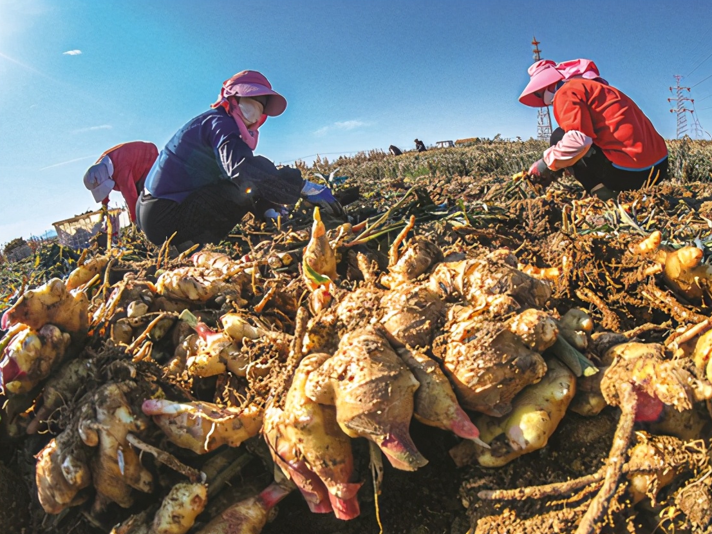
1. Tell me if the pink sun hat located at x=252, y=89 is beyond 1.5m from the camera. Write 1 for yes and 0 for no.
1
2. Please report the distance between the lens and the black trousers located at x=194, y=214.
3.01m.
3. Measure how much further back the red sleeve located at x=127, y=190 is relative to the purple jacket sleeve located at x=250, y=165.
0.86m.
4. Which is closer to where the photo was taken from, the surface at x=442, y=377 or the crouching worker located at x=222, y=171?
The surface at x=442, y=377.
5. What depth does the camera see the surface at x=674, y=291 at?
1.75m.
6. How much is the distance from the crouching worker located at x=222, y=171 to the black trousers located at x=194, y=214?
0.25m.
7. Is the surface at x=680, y=282 more in the foreground than the surface at x=447, y=383? Write 1 for yes and 0 for no.
0
